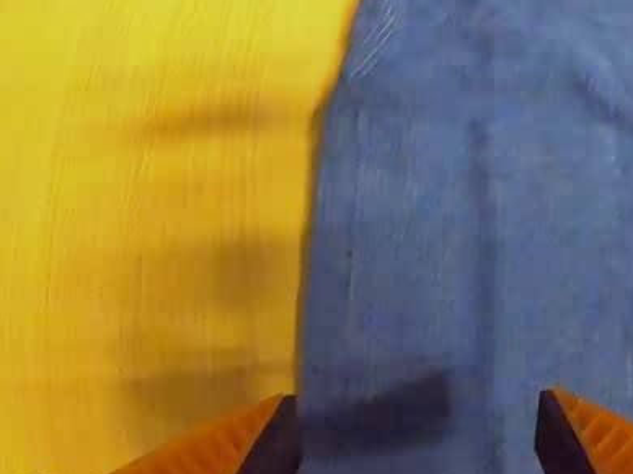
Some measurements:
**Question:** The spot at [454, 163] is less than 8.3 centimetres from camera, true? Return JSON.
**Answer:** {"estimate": false}

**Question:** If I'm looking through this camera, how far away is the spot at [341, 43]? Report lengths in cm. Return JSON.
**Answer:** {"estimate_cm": 25.6}

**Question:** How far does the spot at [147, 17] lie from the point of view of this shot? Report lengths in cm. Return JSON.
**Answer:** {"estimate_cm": 29.8}

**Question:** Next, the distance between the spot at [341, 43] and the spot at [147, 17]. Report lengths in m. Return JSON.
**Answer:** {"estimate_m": 0.138}

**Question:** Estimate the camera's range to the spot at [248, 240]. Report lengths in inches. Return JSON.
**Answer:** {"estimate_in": 9.2}

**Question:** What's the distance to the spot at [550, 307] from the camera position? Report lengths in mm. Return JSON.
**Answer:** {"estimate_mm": 175}

